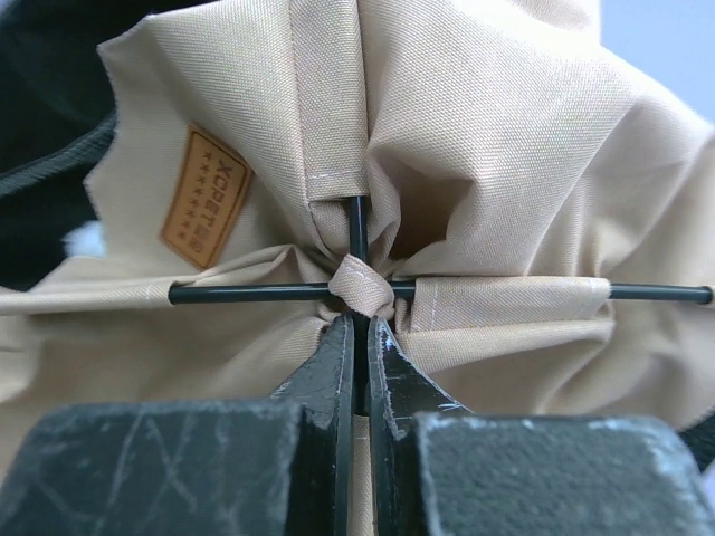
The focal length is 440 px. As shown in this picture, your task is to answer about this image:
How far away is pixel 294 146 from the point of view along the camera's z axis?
0.127 metres

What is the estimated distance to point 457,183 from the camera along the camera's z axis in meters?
0.131

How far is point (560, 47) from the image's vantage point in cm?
12.3

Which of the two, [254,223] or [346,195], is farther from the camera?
[254,223]

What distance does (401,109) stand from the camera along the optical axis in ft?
0.399

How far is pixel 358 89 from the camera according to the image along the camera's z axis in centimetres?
13.0

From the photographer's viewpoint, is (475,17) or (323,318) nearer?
(475,17)

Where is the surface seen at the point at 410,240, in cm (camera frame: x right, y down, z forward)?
(1.5, -1.2, 15.4)

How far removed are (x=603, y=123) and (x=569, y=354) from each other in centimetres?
8.6

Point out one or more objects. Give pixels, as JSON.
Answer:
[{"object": "brown label", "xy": [205, 206]}]

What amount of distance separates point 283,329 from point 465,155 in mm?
81

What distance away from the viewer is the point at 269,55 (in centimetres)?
12.4

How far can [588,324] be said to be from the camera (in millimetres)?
157

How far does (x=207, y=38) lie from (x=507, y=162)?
3.58 inches

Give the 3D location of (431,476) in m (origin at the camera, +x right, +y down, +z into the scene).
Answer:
(0.005, 0.014, 0.031)

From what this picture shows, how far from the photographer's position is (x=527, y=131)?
0.406ft

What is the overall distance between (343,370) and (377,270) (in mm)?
56

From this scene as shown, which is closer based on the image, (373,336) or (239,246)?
(373,336)
